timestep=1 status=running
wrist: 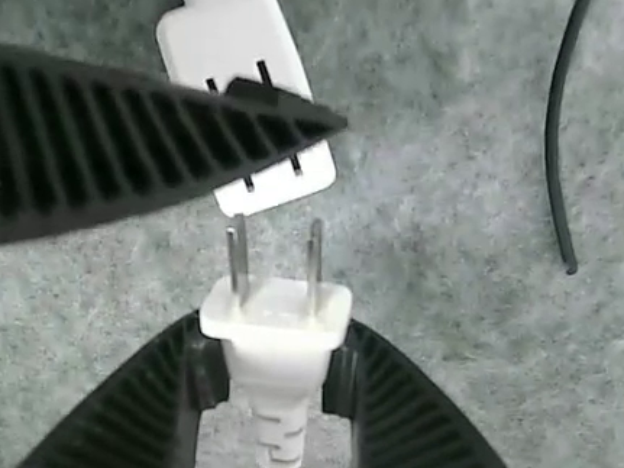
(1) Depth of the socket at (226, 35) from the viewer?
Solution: 151mm
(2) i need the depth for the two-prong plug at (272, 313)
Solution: 125mm
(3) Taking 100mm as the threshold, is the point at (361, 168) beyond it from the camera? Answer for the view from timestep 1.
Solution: Yep
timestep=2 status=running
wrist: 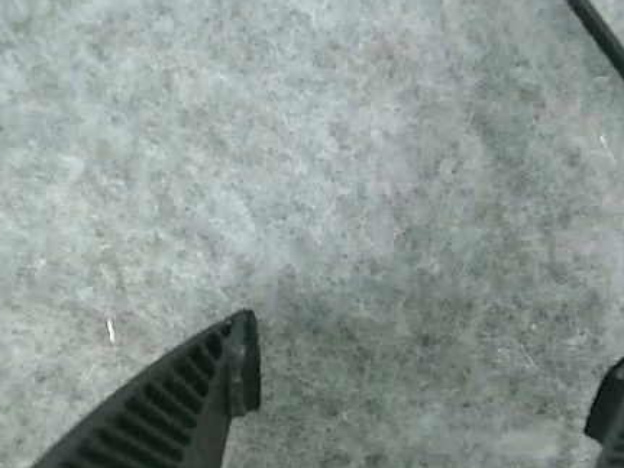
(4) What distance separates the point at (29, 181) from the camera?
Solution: 129mm
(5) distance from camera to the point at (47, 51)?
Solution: 131mm
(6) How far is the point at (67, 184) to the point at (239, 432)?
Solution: 61mm
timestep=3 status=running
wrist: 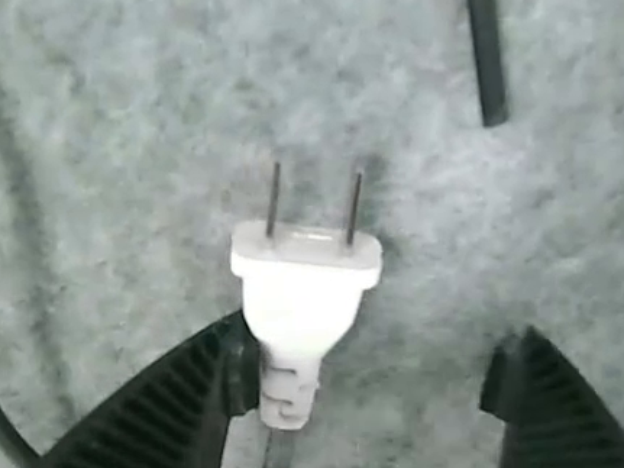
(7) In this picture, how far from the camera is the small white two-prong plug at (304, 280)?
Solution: 106mm
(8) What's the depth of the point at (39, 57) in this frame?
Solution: 104mm
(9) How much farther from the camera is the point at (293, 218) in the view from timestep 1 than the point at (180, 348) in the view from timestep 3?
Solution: 70mm
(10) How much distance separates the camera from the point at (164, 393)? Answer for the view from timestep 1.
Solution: 107mm
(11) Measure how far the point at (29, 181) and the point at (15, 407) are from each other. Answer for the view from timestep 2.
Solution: 44mm
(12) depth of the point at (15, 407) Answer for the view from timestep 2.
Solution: 127mm
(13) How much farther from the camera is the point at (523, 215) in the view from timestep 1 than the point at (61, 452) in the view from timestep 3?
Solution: 99mm
